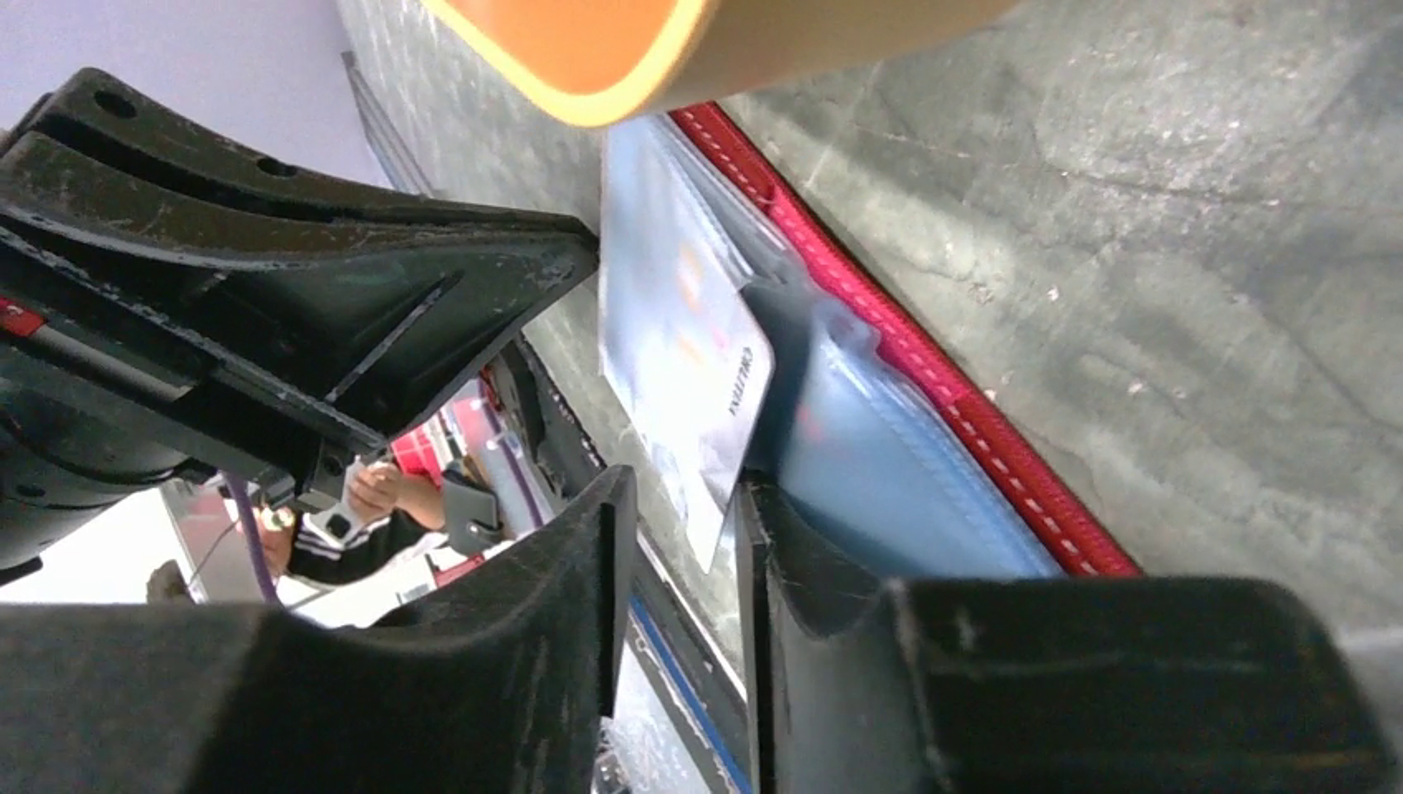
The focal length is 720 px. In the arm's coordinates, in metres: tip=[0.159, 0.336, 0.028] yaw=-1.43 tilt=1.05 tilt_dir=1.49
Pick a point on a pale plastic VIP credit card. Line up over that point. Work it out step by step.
Pale plastic VIP credit card: pixel (684, 346)
Spot straight below the gripper: (708, 474)
Offset right in the picture: about -0.010 m
Offset up in the picture: about 0.027 m
Picture right, in the arm's axes = (cos(yaw), sin(yaw)) = (cos(-1.43), sin(-1.43)) = (0.140, -0.990)
Picture up, in the arm's axes = (-sin(yaw), cos(yaw)) = (0.990, 0.140)
Move = offset right * picture right + offset up * picture up = -0.010 * (0.140, -0.990) + 0.027 * (0.990, 0.140) = (0.025, 0.014) m
New position = tip + move = (0.159, 0.336) + (0.025, 0.014) = (0.184, 0.350) m
Length of the move = sqrt(0.025^2 + 0.014^2) = 0.029 m
Lined up before the move (within 0.02 m)? 0.029 >= 0.02, so no
